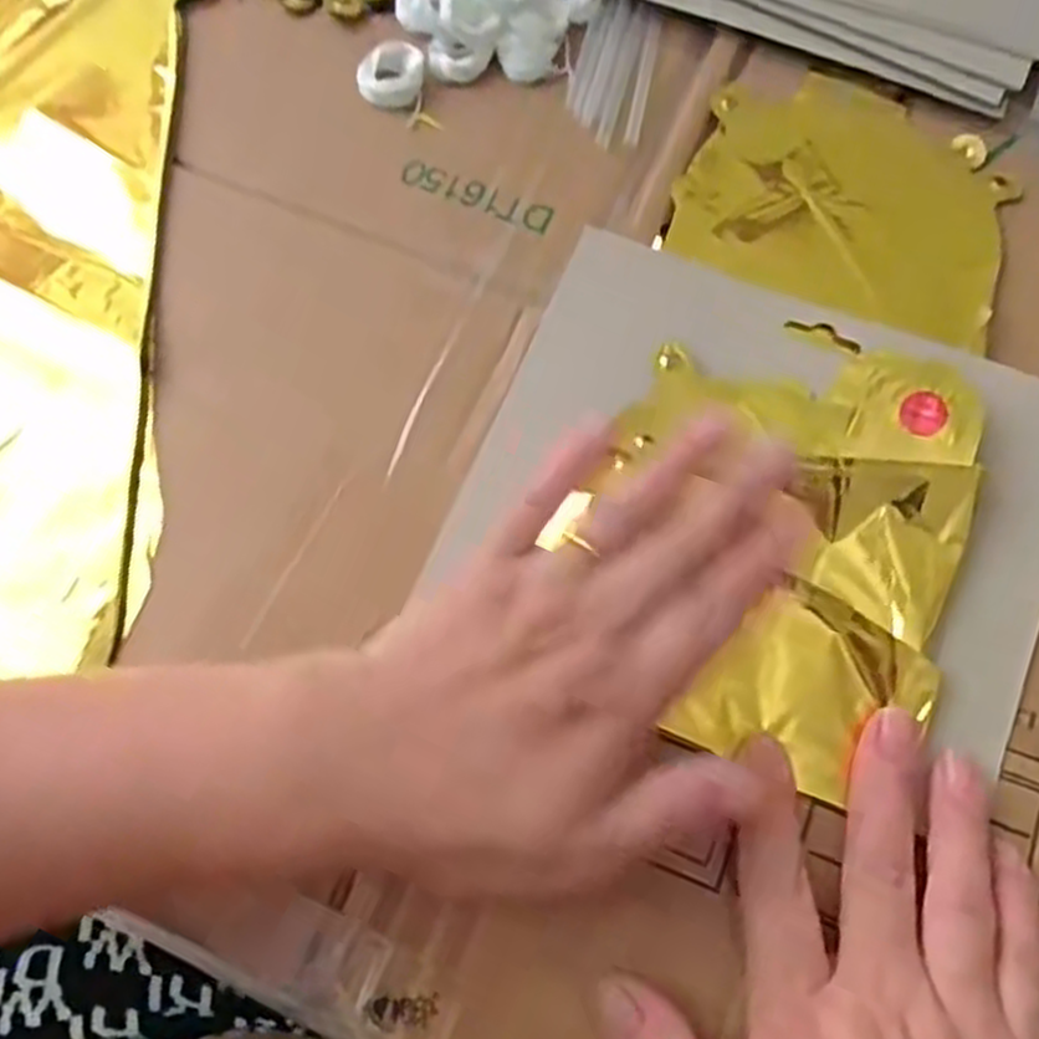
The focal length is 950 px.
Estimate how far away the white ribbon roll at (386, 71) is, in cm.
39.5
